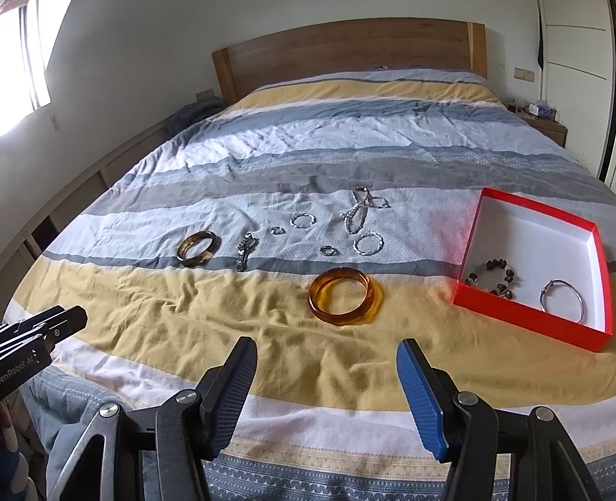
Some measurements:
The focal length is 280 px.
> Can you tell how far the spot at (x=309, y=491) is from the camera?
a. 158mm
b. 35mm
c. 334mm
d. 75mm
a. 158mm
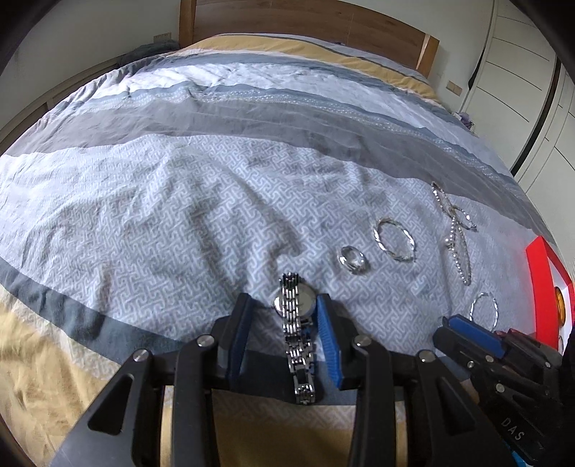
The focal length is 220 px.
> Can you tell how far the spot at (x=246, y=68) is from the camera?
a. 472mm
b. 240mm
a. 472mm
